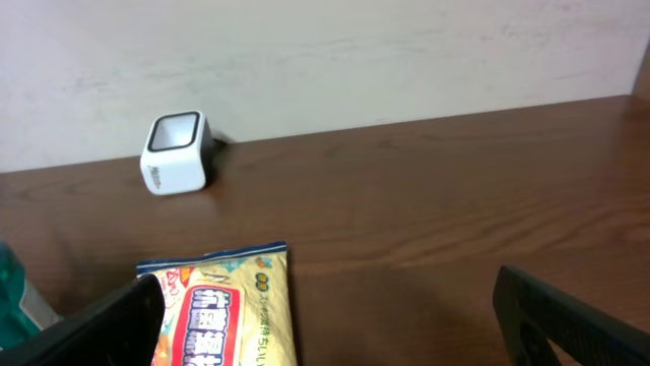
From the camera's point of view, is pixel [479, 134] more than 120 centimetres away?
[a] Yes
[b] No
[b] No
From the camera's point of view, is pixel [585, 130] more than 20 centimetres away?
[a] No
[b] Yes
[b] Yes
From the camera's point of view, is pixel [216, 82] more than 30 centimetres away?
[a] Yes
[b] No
[a] Yes
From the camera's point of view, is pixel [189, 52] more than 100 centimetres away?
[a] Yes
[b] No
[b] No
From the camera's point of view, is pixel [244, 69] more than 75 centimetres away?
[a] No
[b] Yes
[a] No
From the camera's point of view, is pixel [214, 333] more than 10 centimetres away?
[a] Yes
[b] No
[a] Yes
